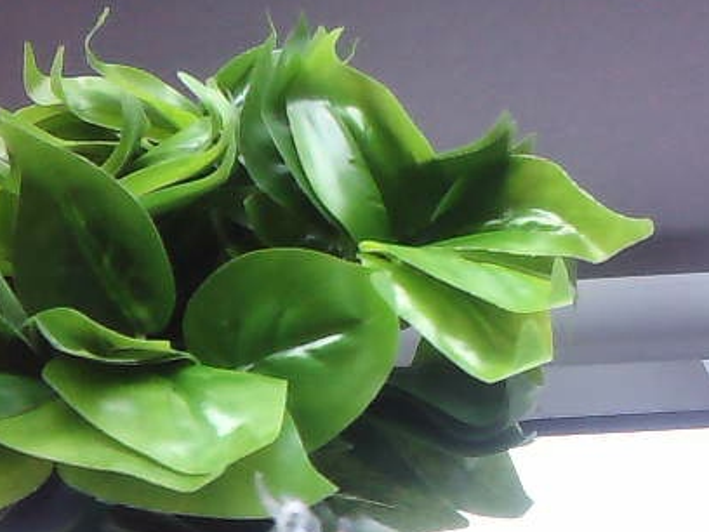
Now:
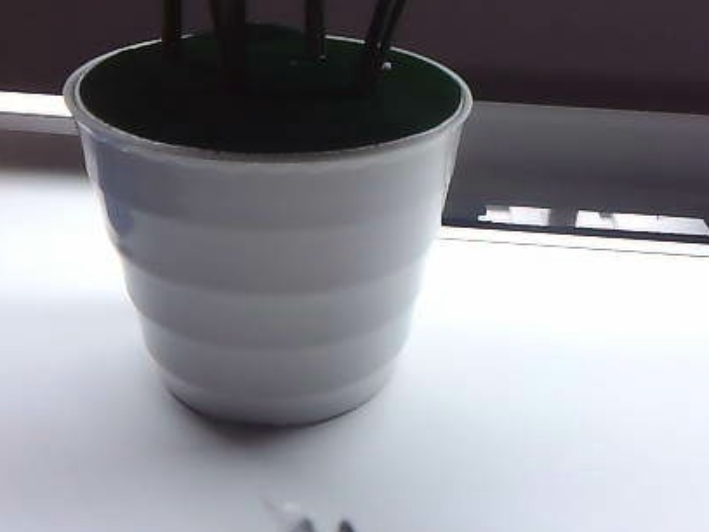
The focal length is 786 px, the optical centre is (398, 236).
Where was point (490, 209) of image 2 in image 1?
hidden
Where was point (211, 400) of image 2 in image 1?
out of view
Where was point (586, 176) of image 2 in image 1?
hidden
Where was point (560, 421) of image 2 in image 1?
out of view
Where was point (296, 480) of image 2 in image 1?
out of view
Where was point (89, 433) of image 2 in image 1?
out of view
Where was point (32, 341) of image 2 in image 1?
out of view
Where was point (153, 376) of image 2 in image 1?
out of view
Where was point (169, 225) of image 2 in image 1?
out of view
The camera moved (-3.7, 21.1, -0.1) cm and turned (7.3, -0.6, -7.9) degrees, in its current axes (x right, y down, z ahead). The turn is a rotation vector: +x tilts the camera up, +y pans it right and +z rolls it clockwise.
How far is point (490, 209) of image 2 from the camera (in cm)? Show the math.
In image 1: hidden, so can't triangulate
Depth by eye ≈ 53.1 cm
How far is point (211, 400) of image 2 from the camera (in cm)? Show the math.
In image 1: out of view, so can't triangulate
Depth by eye ≈ 32.9 cm
